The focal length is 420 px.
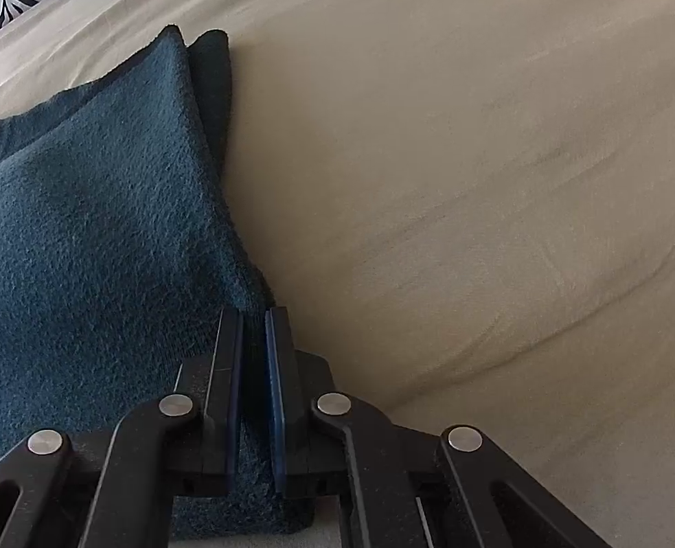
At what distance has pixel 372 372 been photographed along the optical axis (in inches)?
4.91

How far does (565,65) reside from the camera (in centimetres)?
14.6

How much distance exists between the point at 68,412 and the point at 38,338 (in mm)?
39

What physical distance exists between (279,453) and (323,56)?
18.6cm

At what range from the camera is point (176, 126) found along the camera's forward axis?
181mm

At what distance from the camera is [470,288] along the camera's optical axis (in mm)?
127

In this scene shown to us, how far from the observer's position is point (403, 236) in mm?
141

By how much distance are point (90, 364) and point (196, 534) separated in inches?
2.98

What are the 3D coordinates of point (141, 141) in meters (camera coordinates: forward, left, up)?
(0.186, 0.096, 0.065)

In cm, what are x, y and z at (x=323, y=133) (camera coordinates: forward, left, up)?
(17.1, 0.5, 5.8)

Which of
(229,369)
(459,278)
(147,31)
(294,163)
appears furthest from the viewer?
(147,31)

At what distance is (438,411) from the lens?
0.380 feet

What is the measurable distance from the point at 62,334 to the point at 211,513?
3.70 inches

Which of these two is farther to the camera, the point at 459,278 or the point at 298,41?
the point at 298,41

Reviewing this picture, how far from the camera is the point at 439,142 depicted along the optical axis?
0.502 feet

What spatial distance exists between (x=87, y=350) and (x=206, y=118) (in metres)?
0.125

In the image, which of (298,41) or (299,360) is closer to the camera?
(299,360)

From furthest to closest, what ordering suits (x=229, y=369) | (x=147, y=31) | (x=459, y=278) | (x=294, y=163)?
(x=147, y=31), (x=294, y=163), (x=459, y=278), (x=229, y=369)

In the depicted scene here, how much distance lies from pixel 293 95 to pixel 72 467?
17.7cm

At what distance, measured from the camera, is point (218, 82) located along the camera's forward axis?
0.202 metres

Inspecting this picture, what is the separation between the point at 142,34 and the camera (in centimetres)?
26.6

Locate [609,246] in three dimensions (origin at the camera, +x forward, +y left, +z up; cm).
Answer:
(11.5, -8.8, 0.5)

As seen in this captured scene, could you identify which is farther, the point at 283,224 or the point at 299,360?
the point at 283,224
